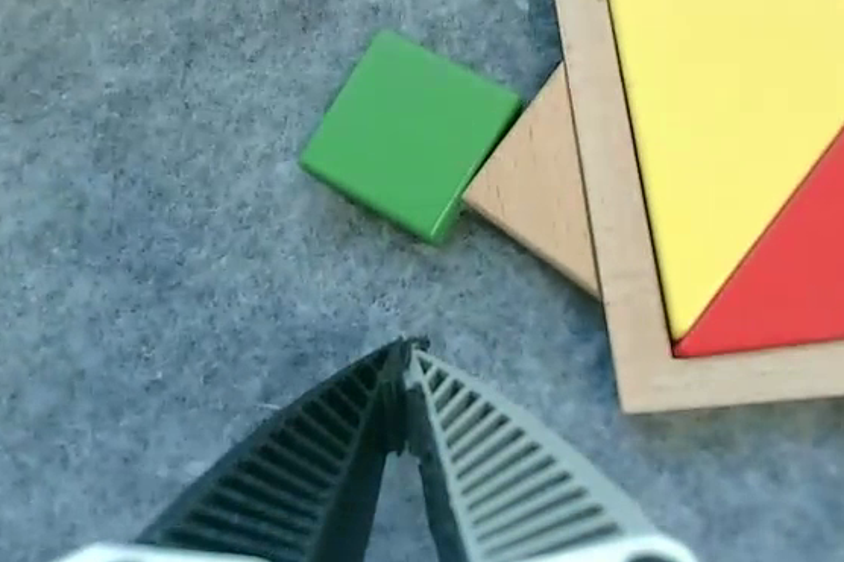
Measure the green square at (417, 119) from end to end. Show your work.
Physical size ≈ 3.5 cm
Edges: (367, 206), (451, 63)
Apparent size = √((451 − 367)² + (206 − 63)²) = 166 px
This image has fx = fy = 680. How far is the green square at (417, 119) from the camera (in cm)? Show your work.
Distance = focal length × physical size / apparent size = 680 × 3.5 / 166 = 14.3 cm
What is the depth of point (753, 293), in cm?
12.2
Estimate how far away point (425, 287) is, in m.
0.150
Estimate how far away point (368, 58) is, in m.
0.150
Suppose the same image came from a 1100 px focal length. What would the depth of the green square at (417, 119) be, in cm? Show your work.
Distance = focal length × physical size / apparent size = 1100 × 3.5 / 166 = 23.2 cm
